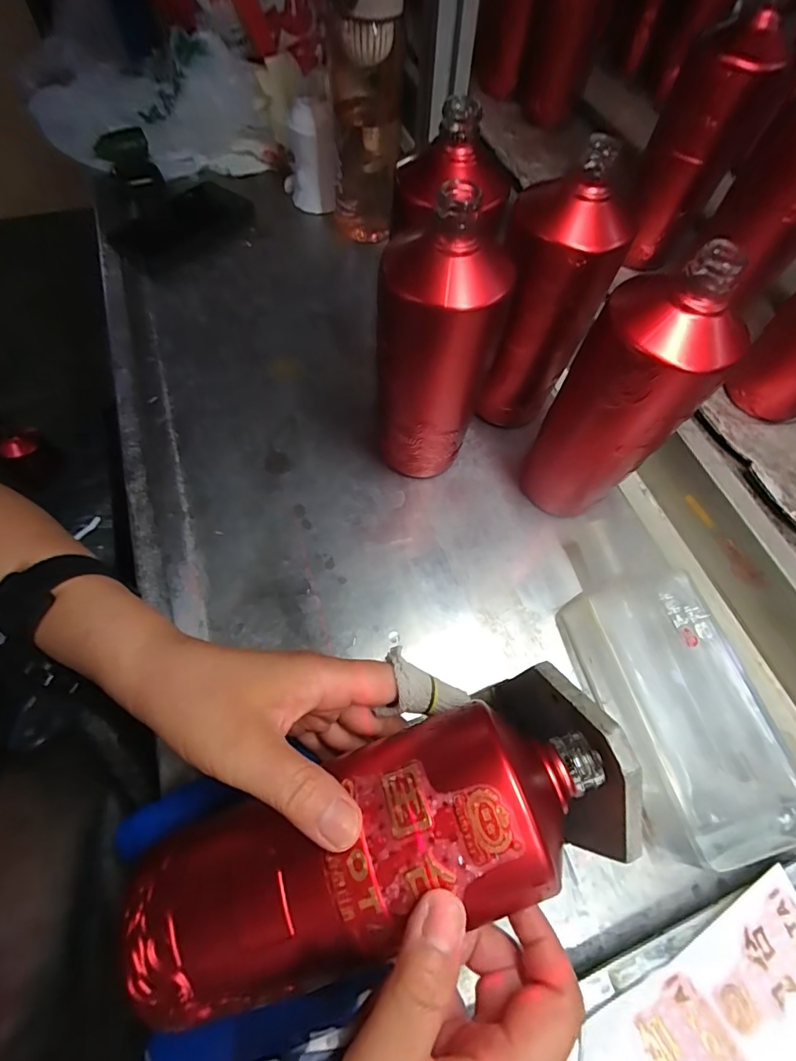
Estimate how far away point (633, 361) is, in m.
0.297
